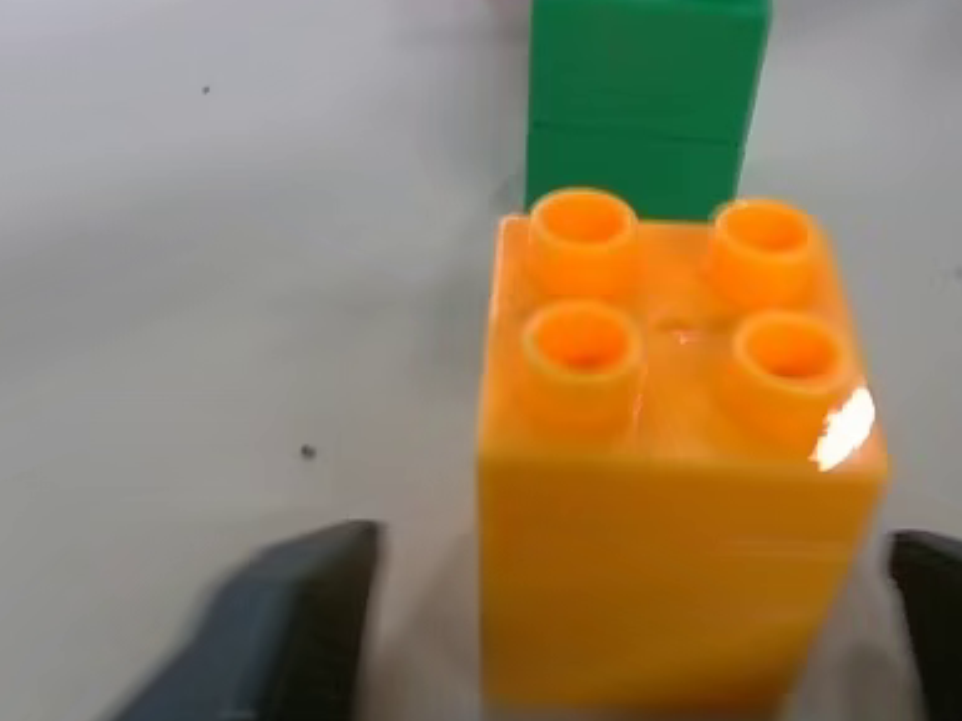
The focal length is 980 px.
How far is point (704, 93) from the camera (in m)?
0.135
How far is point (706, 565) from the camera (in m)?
0.085
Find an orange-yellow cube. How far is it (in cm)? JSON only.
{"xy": [686, 462], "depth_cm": 7.7}
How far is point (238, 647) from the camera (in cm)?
7.1
